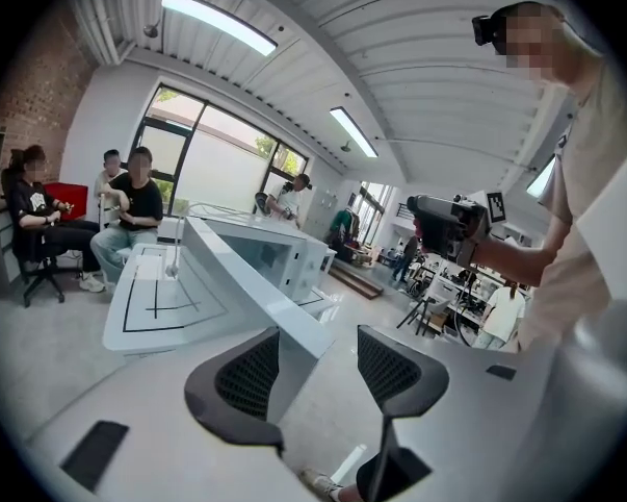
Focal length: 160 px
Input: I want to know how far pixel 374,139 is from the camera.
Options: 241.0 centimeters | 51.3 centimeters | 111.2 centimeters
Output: 241.0 centimeters
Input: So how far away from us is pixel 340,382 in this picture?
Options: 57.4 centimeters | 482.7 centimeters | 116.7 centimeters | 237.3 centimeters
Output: 116.7 centimeters
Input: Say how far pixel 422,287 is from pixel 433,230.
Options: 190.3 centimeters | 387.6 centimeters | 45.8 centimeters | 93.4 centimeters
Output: 387.6 centimeters
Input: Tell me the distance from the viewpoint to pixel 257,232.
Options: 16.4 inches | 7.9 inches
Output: 16.4 inches
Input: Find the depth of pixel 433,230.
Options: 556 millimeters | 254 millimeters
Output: 254 millimeters
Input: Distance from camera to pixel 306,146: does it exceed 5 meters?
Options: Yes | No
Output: No
